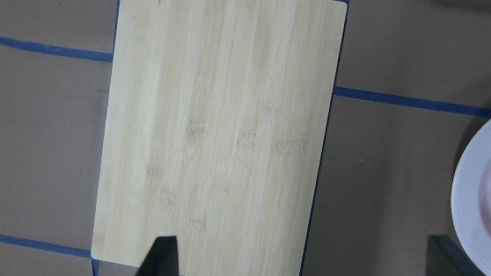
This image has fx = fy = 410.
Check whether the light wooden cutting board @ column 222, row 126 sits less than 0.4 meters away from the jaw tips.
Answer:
Yes.
